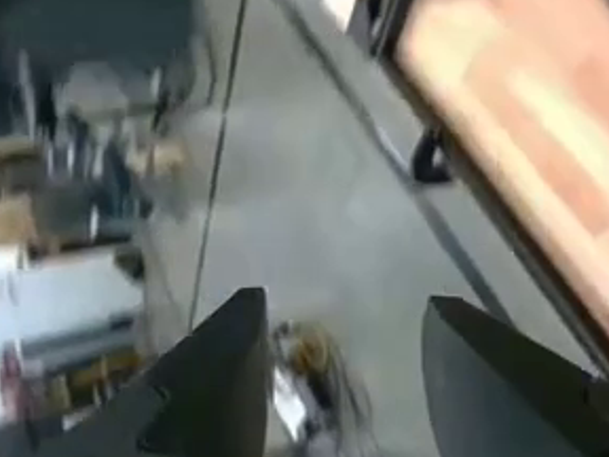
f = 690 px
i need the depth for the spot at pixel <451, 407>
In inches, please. 3.6 inches
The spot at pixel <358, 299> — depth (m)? 2.926 metres
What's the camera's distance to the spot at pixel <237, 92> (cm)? 368.3 centimetres
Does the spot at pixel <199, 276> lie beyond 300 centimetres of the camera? yes
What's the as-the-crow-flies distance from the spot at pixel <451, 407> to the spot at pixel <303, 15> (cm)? 290.2 centimetres
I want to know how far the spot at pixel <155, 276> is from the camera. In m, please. 5.986 metres
